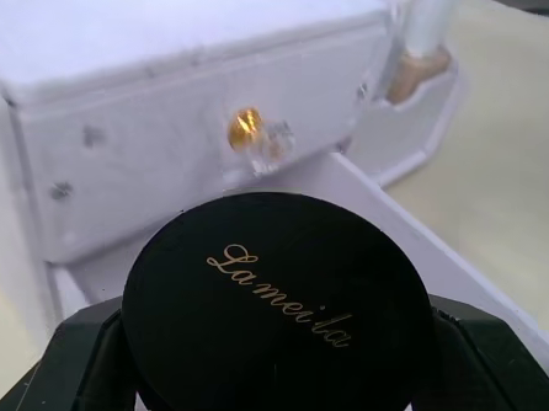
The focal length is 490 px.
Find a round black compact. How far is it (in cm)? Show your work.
Location: (276, 314)
Opposite edges: (137, 370), (426, 296)
Apparent span = sqrt((426 - 137)**2 + (370 - 296)**2) = 298 px
Real span ~ 4.8 cm
Distance from the camera = focal length * real span / apparent span = 490 * 4.8 / 298 = 7.9 cm
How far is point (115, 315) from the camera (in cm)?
8.2
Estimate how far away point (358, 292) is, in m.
0.080
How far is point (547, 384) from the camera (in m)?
0.062
